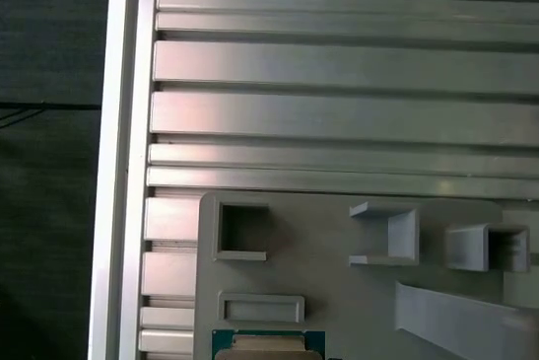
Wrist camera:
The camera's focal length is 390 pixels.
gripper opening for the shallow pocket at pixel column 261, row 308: 1.8 centimeters
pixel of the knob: no knob in this image
